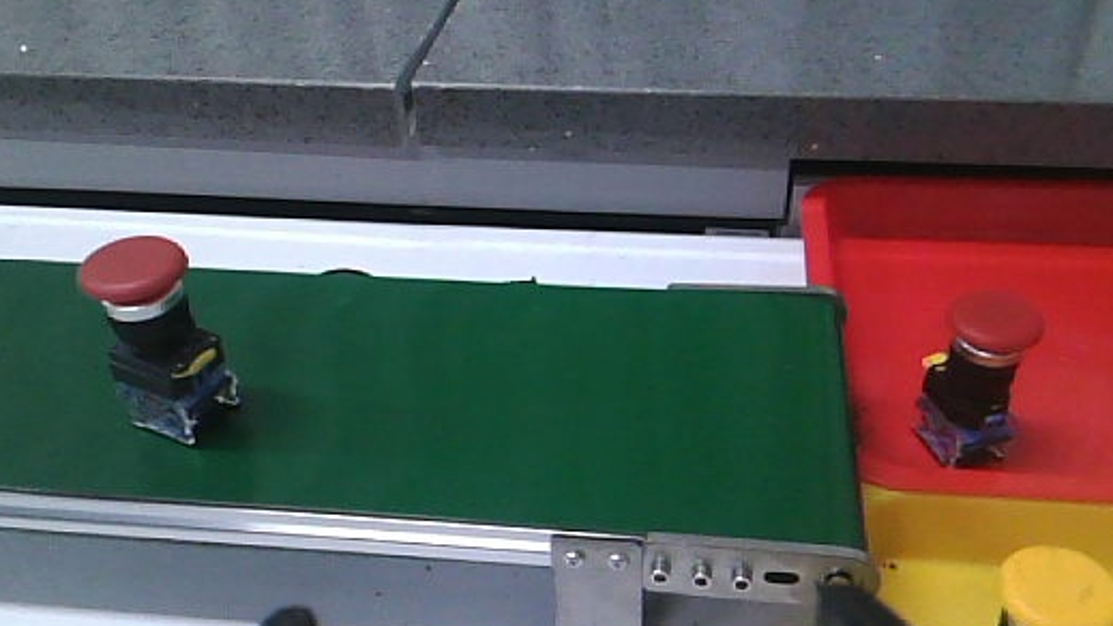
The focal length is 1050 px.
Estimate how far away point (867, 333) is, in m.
0.559
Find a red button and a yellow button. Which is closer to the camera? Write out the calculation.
Red button: at (129, 273), depth: about 38.2 cm
Yellow button: at (1064, 605), depth: about 33.4 cm
Comparison: 33.4 < 38.2
Closer to the camera: yellow button
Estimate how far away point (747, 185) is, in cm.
62.3
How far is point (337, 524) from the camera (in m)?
0.389
